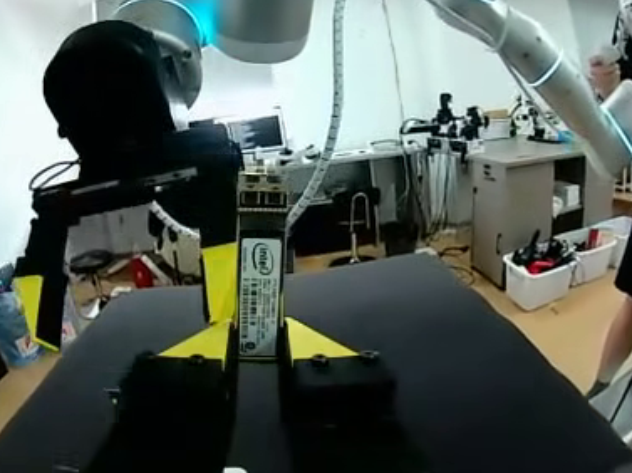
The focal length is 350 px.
Is the distance from the camera to the spot at [418, 9] smaller than the distance from the camera to the module at [260, 265]?
No
Is the distance from the camera to the spot at [82, 195] smaller than the distance from the camera to the spot at [304, 94]?
Yes
Is the distance from the camera to the spot at [94, 447] smaller than the distance from the camera to the spot at [212, 86]?
Yes
Quick check: how far is the spot at [94, 447] from the module at [260, 265]?
About 0.37 meters.
Does the spot at [210, 61] sit beyond the 6 meters mark from the camera?
No
i need the depth for the spot at [51, 37]
Roughly 2.07 meters.
